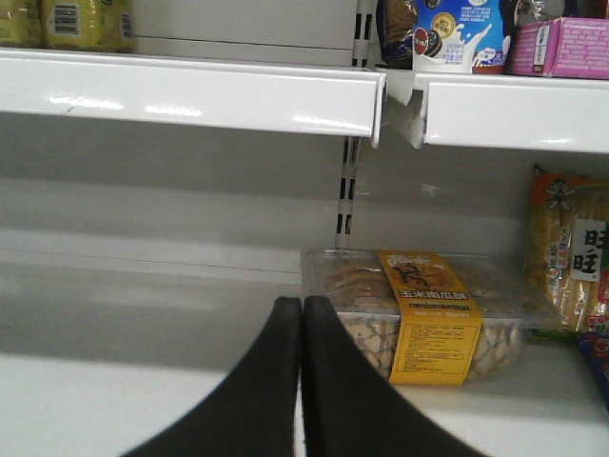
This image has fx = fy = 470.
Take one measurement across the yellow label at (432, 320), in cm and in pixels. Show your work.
Actual span ~ 14.5 cm
Edges: (426, 253), (439, 383)
Apparent span = sqrt((439 - 426)**2 + (383 - 253)**2) = 131 px
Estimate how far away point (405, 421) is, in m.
0.067
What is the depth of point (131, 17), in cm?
55.1
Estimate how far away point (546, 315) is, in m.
0.443
